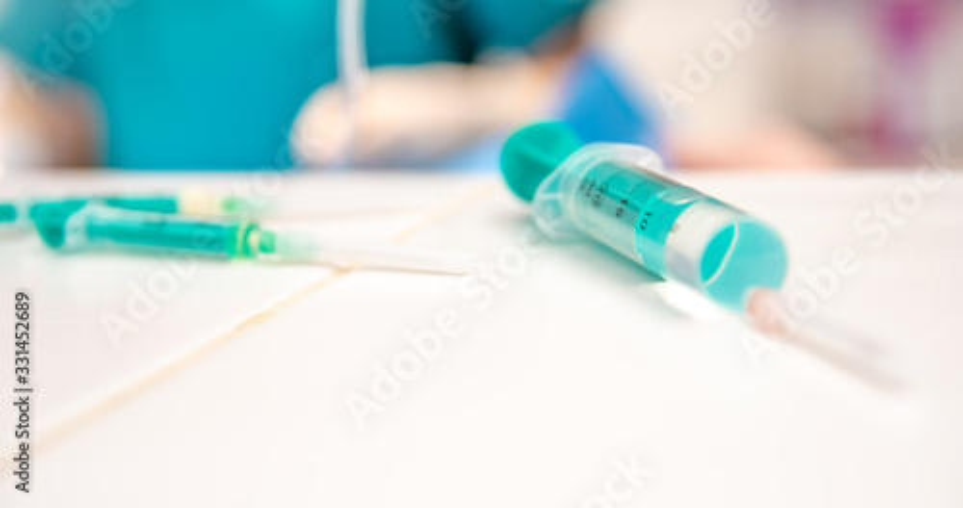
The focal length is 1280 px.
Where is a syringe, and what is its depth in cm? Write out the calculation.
Location: (228, 241)
Endpoints: (35, 222), (470, 264)
Size in pixels = sqrt((470 - 35)^2 + (264 - 222)^2) = 437 px
Real size ≈ 10.0 cm
Depth = focal length * real size / size in pixels = 1280 * 10.0 / 437 = 29.3 cm
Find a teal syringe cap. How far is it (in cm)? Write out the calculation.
Location: (536, 154)
Endpoints: (505, 181), (567, 126)
Size in pixels = sqrt((567 - 505)^2 + (181 - 126)^2) = 83 px
Real size ≈ 2.1 cm
Depth = focal length * real size / size in pixels = 1280 * 2.1 / 83 = 32.4 cm
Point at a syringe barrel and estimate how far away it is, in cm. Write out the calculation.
Location: (663, 224)
Endpoints: (553, 174), (784, 278)
Size in pixels = sqrt((784 - 553)^2 + (278 - 174)^2) = 253 px
Real size ≈ 5.2 cm
Depth = focal length * real size / size in pixels = 1280 * 5.2 / 253 = 26.3 cm
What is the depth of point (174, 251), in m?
0.294
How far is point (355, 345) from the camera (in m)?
0.243
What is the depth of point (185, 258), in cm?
29.4
